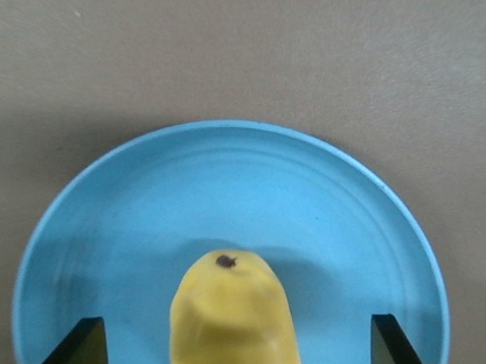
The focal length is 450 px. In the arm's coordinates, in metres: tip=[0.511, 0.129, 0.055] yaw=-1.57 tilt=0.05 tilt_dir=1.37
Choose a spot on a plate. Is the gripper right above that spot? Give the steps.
Plate: at (191, 189)
Where the gripper would land: (240, 335)
Offset right in the picture ≈ -0.027 m
Offset up in the picture ≈ 0.046 m
Picture right, in the arm's axes = (cos(yaw), sin(yaw)) = (cos(-1.57), sin(-1.57)) = (0.001, -1.000)
Picture up, in the arm's axes = (-sin(yaw), cos(yaw)) = (1.000, 0.001)
Move = offset right * picture right + offset up * picture up = -0.027 * (0.001, -1.000) + 0.046 * (1.000, 0.001) = (0.046, 0.027) m
Goal = tip + move = (0.511, 0.129) + (0.046, 0.027) = (0.557, 0.156) m
Distance to move = sqrt(0.046^2 + 0.027^2) = 0.053 m
Lined up (within 0.02 m)? 0.053 >= 0.02, so no
